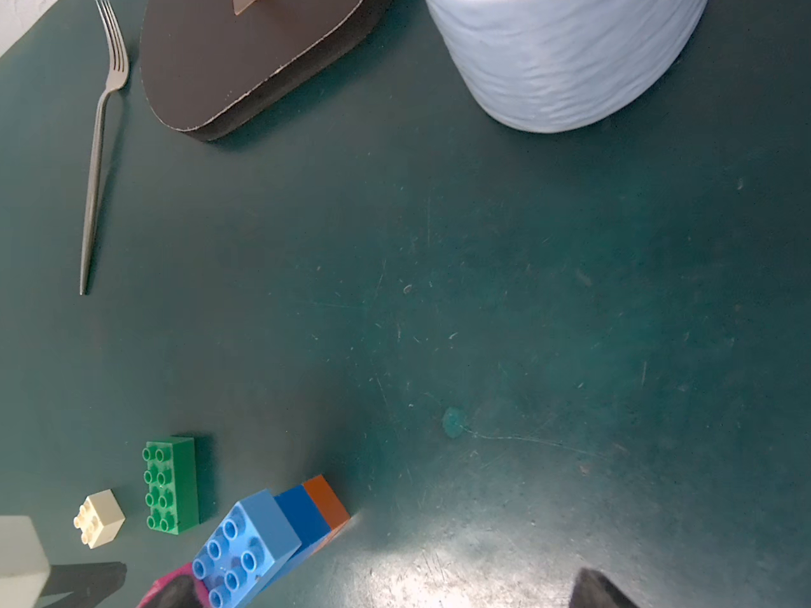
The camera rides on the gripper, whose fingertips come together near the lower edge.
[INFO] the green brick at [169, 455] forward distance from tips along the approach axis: 19.4 centimetres
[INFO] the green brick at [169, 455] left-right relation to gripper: left
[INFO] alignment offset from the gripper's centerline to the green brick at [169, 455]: left 15.7 centimetres, then down 11.8 centimetres
